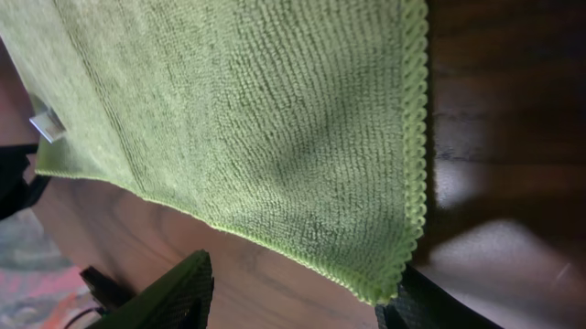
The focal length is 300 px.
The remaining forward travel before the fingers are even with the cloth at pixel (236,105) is 2.3 centimeters.
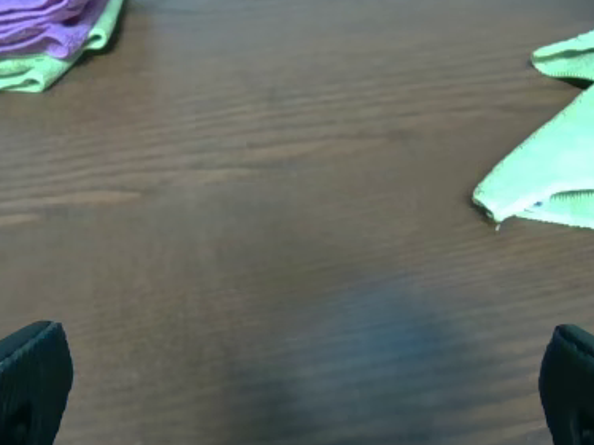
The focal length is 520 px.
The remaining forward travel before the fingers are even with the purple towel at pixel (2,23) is 33.6 centimeters.
